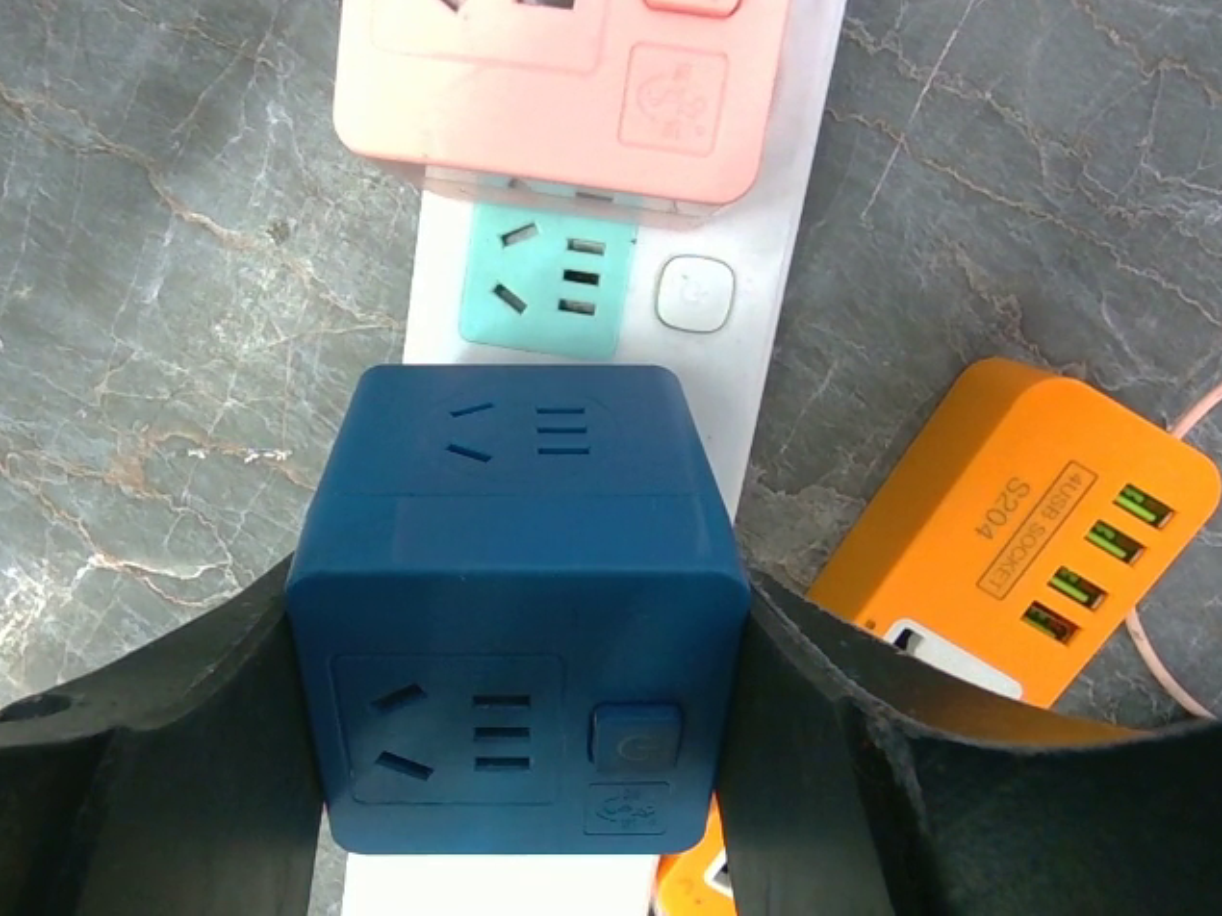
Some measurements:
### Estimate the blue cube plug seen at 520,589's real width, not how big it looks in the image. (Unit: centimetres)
5.9

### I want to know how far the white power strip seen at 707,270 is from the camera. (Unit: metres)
0.170

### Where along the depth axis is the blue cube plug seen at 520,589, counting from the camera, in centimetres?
10.4

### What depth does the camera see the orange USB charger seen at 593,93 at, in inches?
4.3

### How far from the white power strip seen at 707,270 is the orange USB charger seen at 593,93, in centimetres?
6.7

